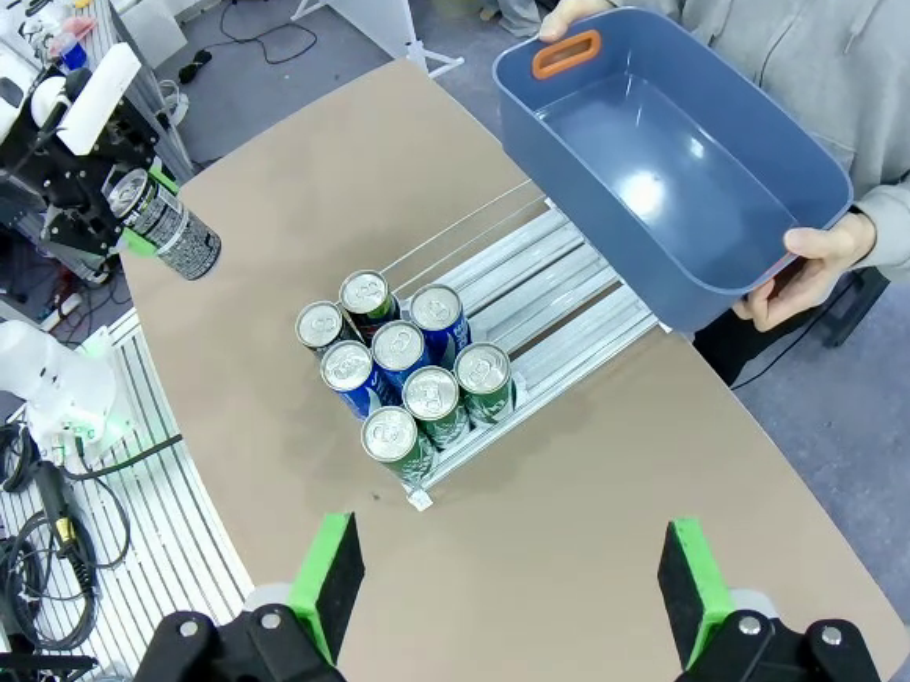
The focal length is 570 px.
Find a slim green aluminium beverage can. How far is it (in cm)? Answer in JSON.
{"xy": [482, 370], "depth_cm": 51.8}
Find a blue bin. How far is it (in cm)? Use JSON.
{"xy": [675, 163], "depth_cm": 50.8}
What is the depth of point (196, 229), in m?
0.434
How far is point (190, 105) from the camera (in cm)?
207.7
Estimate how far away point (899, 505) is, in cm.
141.3
